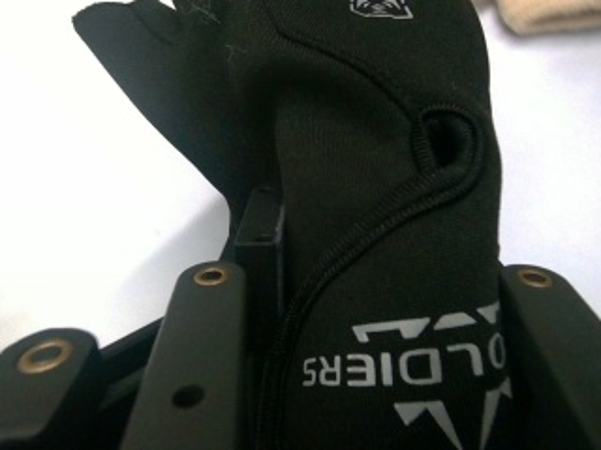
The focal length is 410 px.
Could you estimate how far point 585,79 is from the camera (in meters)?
0.217

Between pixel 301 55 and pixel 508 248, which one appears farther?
pixel 508 248

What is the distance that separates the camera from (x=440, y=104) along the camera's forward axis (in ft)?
0.258

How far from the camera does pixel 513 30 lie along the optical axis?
0.229 metres

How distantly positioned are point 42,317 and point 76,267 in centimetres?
2.7

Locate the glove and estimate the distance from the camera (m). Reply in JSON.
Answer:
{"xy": [385, 179], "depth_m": 0.078}

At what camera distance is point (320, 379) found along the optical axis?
0.071 m

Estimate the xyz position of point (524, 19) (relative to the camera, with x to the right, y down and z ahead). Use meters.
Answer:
(0.124, -0.114, 0.217)

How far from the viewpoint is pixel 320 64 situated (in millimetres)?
82

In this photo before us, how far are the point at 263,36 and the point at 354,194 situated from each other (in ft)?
0.132

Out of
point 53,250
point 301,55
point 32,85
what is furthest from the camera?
point 32,85

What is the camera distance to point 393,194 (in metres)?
0.076

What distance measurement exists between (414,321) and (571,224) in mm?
165

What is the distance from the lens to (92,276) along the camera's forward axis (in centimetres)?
20.1

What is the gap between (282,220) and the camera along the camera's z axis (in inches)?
3.57

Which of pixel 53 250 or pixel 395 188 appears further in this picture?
pixel 53 250

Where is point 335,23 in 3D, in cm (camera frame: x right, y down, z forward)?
(0.7, -4.3, 8.6)
